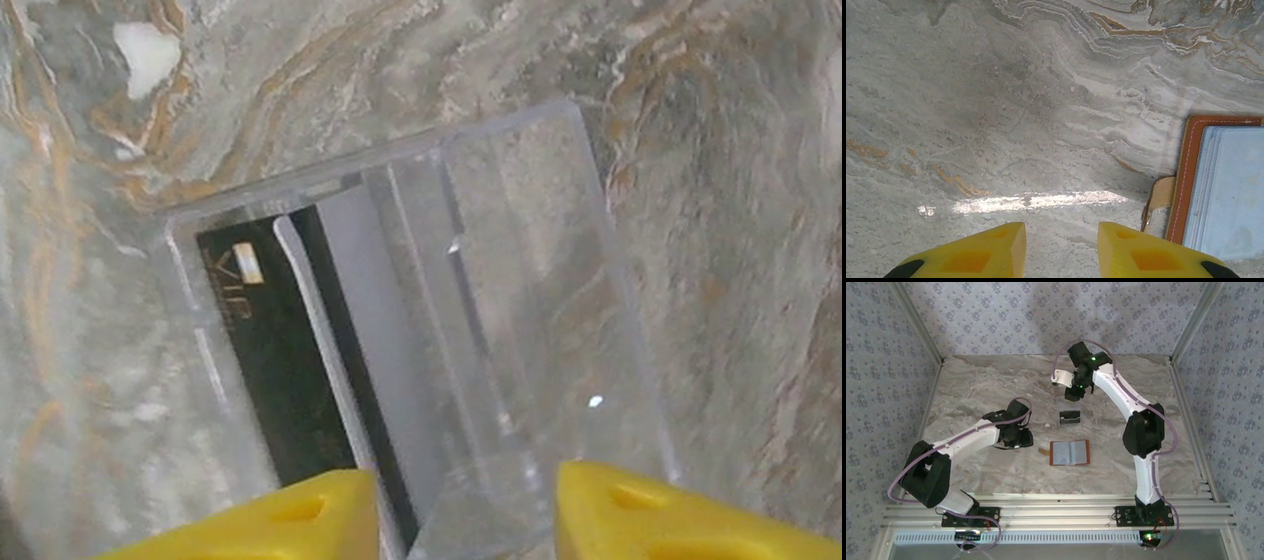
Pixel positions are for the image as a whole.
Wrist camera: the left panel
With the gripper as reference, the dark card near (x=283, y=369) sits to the left.
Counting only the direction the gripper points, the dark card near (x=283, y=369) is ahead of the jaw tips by 0.093 metres.
